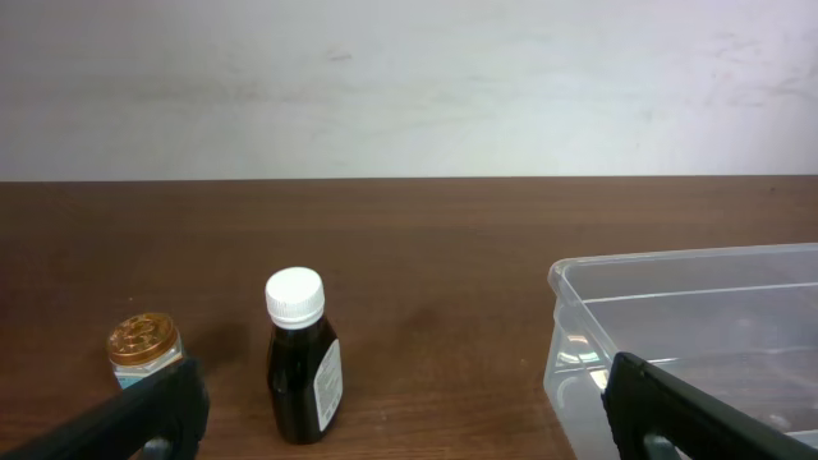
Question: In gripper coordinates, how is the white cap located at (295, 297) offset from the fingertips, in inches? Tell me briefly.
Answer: Shift 2.3in to the left, 2.0in down and 4.1in forward.

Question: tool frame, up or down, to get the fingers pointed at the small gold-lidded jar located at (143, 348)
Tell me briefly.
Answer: Move down.

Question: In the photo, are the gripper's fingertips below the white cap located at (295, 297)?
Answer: Yes.

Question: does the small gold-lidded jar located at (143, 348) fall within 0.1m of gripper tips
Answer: No.

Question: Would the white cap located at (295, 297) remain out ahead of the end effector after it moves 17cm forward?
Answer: No.

